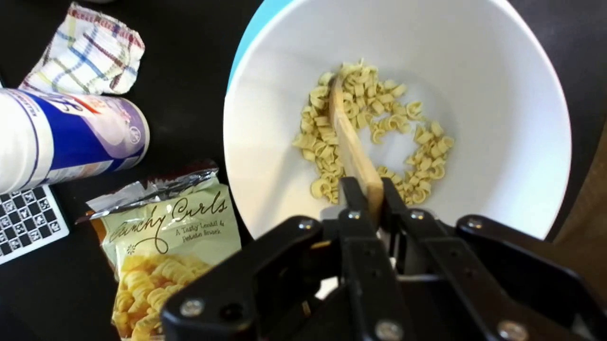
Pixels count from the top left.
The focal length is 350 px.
Q1. how far away is point column 108, row 177 from the camera in this shot
A1. 0.537m

Q2. how far away is point column 96, row 36 from point column 569, row 100
A2. 0.617m

Q3. Point column 130, row 126 further away than point column 563, row 72?
A3. yes

